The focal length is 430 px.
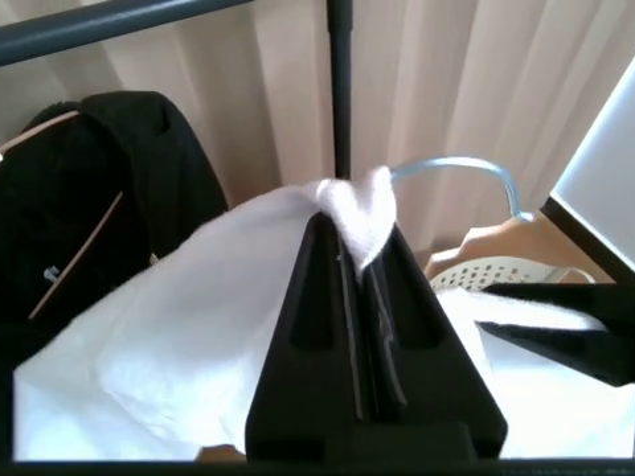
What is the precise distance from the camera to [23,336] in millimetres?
351

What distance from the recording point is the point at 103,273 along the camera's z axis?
454 mm

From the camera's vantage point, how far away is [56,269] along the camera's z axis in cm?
42.1

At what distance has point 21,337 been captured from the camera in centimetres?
35.1

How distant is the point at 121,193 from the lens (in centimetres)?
46.1

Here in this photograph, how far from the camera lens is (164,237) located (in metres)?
0.48
